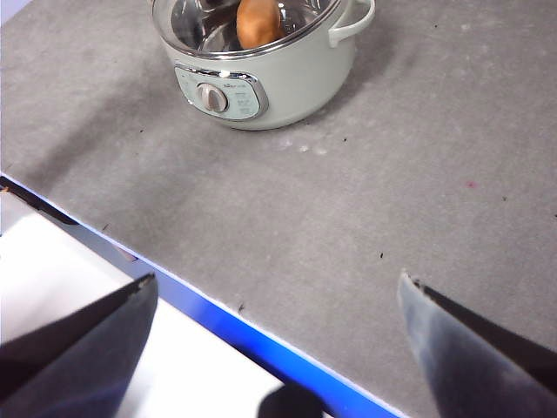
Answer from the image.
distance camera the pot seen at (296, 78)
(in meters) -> 0.455
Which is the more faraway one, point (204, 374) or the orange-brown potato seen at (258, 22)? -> orange-brown potato seen at (258, 22)
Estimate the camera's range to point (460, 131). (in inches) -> 18.9
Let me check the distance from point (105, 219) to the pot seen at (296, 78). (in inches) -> 11.7
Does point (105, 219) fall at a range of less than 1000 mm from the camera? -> Yes.
